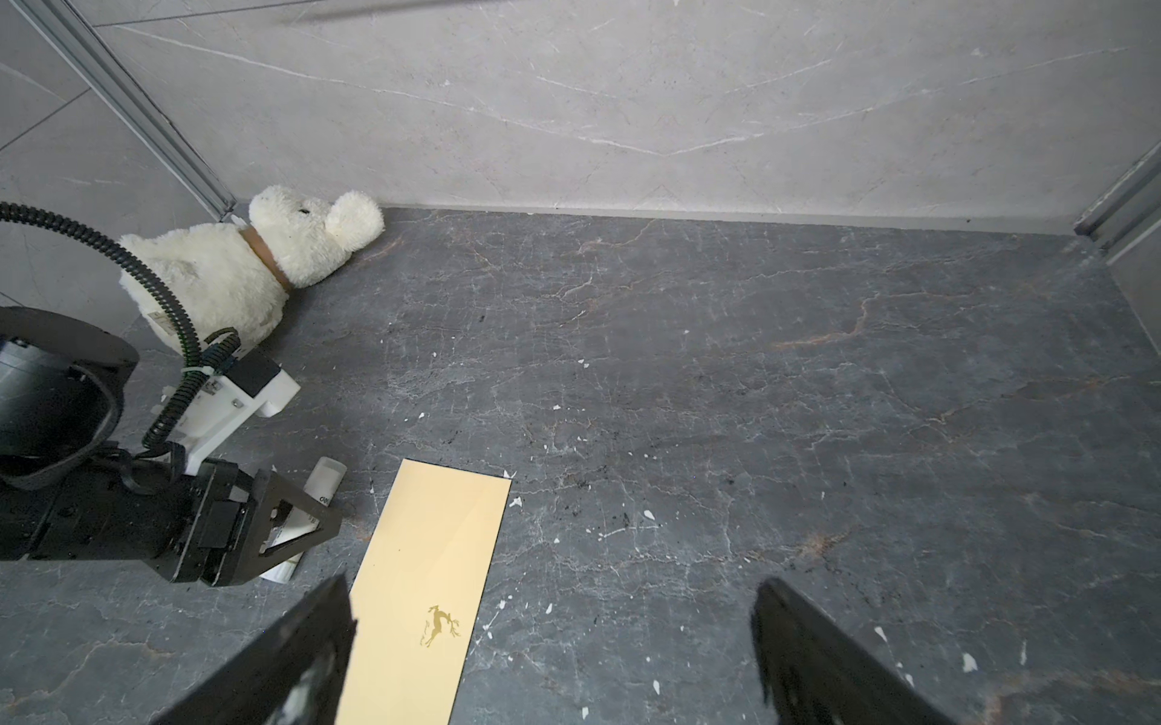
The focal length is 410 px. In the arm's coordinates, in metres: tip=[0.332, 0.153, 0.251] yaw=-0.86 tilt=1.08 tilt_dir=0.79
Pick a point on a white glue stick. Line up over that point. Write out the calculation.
White glue stick: pixel (328, 472)
Spot straight below the gripper: (598, 642)
Error right in the image ≈ -0.238 m
Error up in the image ≈ 0.125 m
Image right, in the arm's axes = (cos(yaw), sin(yaw)) = (cos(-0.86), sin(-0.86)) = (0.652, -0.758)
Image up, in the arm's axes = (-sin(yaw), cos(yaw)) = (0.758, 0.652)
Move = error right × image right + error up × image up = -0.238 × (0.652, -0.758) + 0.125 × (0.758, 0.652) = (-0.060, 0.262) m
New position = tip + move = (0.332, 0.153) + (-0.060, 0.262) = (0.272, 0.415) m
Length of the move = √((-0.060)² + 0.262²) = 0.269 m
Lined up before the move (within 0.02 m)? 0.269 ≥ 0.02, so no
